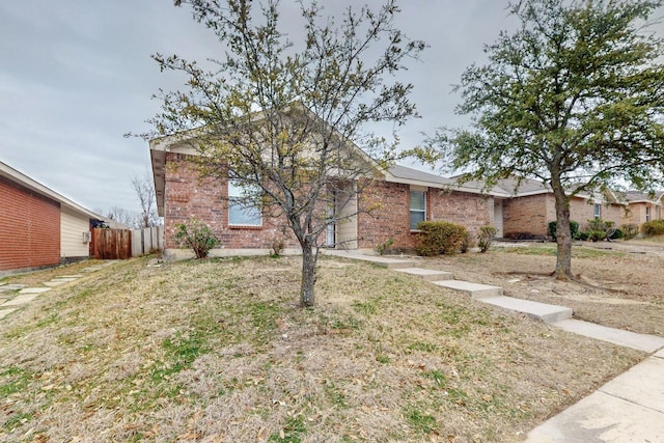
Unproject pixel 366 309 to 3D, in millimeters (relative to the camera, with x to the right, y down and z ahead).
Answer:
(474, 1203, 4148)

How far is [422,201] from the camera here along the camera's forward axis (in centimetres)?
1233

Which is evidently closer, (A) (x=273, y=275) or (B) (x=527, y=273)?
(A) (x=273, y=275)

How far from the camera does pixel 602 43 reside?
644cm

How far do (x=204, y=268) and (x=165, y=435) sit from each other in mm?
4856

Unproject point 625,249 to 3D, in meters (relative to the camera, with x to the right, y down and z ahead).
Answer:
(13.21, 1.26, 13.70)

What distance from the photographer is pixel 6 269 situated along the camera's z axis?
9.25 meters

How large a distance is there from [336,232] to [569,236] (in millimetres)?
7138

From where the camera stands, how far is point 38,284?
770 cm

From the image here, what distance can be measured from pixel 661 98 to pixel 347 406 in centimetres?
858

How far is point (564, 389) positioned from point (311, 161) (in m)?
3.36

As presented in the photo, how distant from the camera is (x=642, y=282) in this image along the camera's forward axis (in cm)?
757

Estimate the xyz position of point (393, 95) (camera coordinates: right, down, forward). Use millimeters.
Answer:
(745, -1514, 3668)

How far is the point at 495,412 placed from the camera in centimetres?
230

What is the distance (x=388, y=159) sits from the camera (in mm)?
3770

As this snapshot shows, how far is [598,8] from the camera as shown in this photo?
6566 mm

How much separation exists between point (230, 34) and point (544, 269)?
10.2 metres

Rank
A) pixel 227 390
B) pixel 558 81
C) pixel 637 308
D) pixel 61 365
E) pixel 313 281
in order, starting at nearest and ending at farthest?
1. pixel 227 390
2. pixel 61 365
3. pixel 313 281
4. pixel 637 308
5. pixel 558 81

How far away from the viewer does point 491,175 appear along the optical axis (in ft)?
27.3

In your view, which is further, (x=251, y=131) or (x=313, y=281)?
(x=313, y=281)

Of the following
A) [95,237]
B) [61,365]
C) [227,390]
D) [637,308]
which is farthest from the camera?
[95,237]

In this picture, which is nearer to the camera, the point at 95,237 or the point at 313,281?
the point at 313,281

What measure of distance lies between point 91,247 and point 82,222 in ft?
4.69
